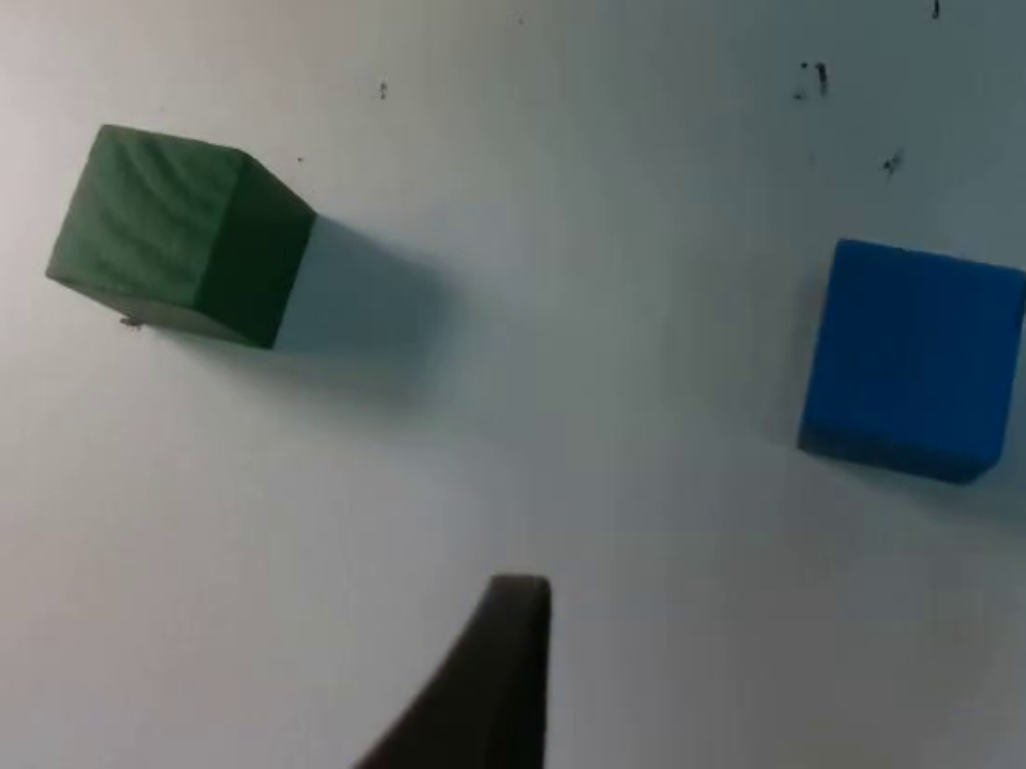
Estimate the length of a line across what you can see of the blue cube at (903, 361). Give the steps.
True span ≈ 4.8 cm
Opposite edges: (816, 345), (1012, 381)
Span in pixels = √((1012 − 816)² + (381 − 345)²) = 199 px
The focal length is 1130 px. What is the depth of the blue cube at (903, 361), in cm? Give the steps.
Distance = focal length × true span / span in pixels = 1130 × 4.8 / 199 = 27.3 cm
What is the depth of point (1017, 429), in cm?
32.8
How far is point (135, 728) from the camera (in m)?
0.346
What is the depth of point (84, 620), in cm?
35.7
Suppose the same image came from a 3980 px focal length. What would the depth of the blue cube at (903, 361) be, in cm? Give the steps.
Distance = focal length × true span / span in pixels = 3980 × 4.8 / 199 = 96.0 cm
